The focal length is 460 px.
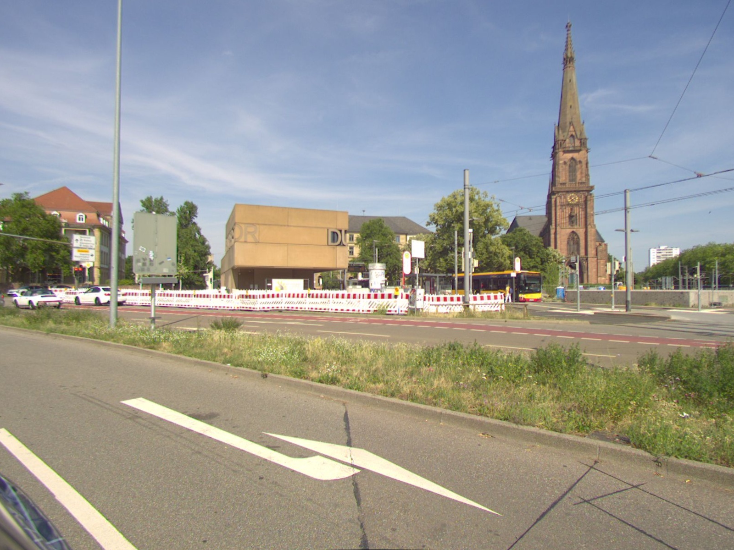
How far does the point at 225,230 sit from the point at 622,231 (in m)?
35.5

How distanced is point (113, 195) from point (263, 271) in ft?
83.9

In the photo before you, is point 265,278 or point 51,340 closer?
point 51,340

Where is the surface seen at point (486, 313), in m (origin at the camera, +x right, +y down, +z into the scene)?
(5.67, 1.77, 21.55)

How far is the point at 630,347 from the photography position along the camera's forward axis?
11.2m

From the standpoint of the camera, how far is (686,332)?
15232 mm

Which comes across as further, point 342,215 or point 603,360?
point 342,215

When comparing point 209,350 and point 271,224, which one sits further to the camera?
point 271,224

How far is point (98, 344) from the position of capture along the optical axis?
36.2ft

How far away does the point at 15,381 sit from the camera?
723 cm

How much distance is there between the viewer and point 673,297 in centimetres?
3702

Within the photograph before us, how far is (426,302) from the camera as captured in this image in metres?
22.2

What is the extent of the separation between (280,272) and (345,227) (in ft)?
22.8

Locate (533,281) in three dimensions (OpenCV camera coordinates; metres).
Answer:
(14.98, 0.56, 40.72)

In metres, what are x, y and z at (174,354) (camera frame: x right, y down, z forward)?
(-3.66, 1.47, 8.80)

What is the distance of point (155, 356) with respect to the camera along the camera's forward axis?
899 centimetres

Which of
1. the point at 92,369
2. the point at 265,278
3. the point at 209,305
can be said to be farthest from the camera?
the point at 265,278

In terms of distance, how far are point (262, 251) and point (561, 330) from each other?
25461 millimetres

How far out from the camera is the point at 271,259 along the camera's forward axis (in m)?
36.2

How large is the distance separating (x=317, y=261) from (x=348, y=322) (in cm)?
1905

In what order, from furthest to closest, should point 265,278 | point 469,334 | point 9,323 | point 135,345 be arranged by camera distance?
point 265,278 → point 9,323 → point 469,334 → point 135,345

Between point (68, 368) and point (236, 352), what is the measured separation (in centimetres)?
289

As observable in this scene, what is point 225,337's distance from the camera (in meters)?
11.5
